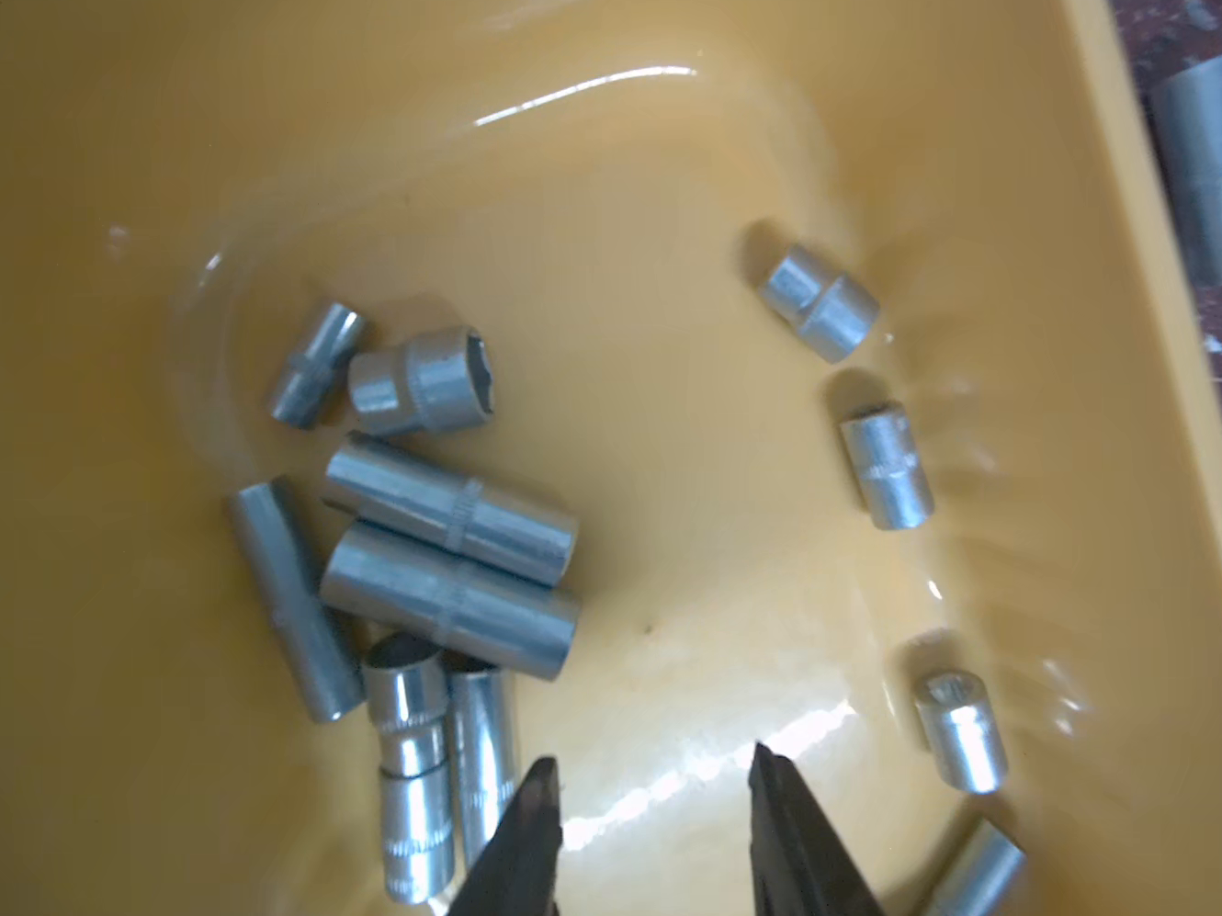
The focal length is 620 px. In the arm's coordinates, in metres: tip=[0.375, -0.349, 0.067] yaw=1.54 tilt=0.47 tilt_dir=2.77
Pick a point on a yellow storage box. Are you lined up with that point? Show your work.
Yellow storage box: pixel (64, 122)
Where the gripper would land: (627, 667)
Error right in the image: about -0.082 m
Error up in the image: about 0.091 m
Image right, in the arm's axes = (cos(yaw), sin(yaw)) = (cos(1.54), sin(1.54)) = (0.031, 1.000)
Image up, in the arm's axes = (-sin(yaw), cos(yaw)) = (-1.000, 0.031)
Move = error right * image right + error up * image up = -0.082 * (0.031, 1.000) + 0.091 * (-1.000, 0.031) = (-0.094, -0.079) m
Target = tip + move = (0.375, -0.349) + (-0.094, -0.079) = (0.281, -0.428) m
Length of the move = sqrt((-0.094)^2 + (-0.079)^2) = 0.123 m
Lined up (within 0.02 m)? 0.123 >= 0.02, so no
